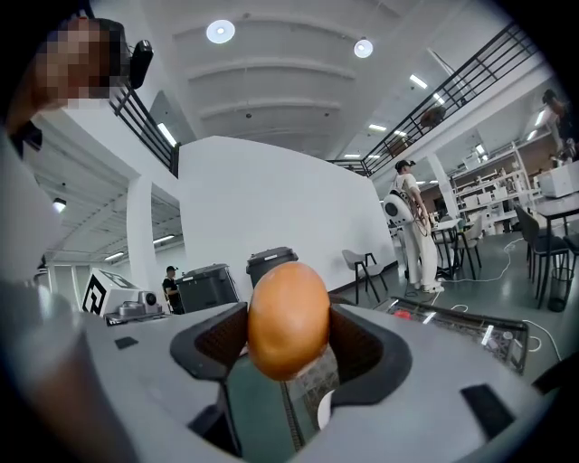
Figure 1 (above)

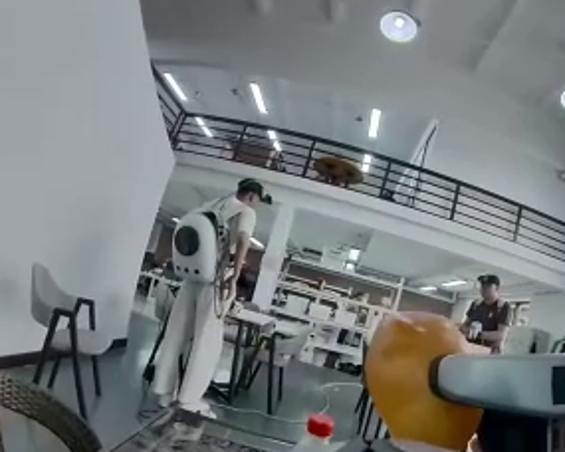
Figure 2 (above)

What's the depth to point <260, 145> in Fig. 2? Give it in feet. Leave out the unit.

17.5

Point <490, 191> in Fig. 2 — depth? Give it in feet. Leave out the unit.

14.4

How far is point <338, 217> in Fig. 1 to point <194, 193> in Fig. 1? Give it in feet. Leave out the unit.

8.2

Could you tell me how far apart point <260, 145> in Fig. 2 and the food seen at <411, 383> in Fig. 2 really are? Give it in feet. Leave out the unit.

17.7

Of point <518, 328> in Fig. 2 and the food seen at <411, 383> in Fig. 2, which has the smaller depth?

food seen at <411, 383> in Fig. 2

